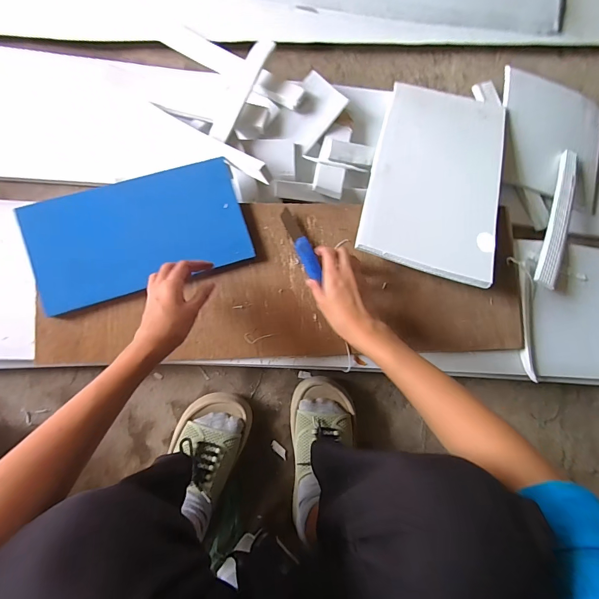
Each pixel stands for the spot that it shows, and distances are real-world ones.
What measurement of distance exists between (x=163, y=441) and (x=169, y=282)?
29.9 cm

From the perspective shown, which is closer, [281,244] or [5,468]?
[5,468]

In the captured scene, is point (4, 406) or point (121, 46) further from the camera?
point (121, 46)

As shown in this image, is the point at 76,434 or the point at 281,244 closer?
the point at 76,434

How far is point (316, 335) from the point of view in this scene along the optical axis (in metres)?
0.52

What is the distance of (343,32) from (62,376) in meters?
0.76

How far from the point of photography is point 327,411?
1.816ft

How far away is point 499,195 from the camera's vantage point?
54.6 cm

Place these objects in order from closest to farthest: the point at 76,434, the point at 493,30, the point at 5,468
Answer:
the point at 5,468
the point at 76,434
the point at 493,30

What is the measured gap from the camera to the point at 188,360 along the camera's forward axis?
49.9 centimetres

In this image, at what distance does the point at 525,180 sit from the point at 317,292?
0.49 metres

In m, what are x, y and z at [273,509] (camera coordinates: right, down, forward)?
(-0.041, 0.331, 0.564)

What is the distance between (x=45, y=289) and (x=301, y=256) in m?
0.34

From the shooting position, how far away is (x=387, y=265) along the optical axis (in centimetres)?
54.2

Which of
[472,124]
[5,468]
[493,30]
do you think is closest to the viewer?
[5,468]

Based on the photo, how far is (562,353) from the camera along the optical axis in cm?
63.1

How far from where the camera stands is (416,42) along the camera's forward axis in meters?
0.67

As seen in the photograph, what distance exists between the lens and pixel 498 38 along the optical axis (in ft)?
2.24

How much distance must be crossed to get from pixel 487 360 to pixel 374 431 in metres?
0.21

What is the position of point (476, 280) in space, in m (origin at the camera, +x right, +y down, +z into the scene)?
(0.244, -0.026, 0.492)

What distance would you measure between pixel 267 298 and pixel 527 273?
41.2 cm

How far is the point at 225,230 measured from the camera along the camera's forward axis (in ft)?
1.66

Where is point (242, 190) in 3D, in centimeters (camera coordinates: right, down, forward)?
(-8.8, -16.8, 55.0)
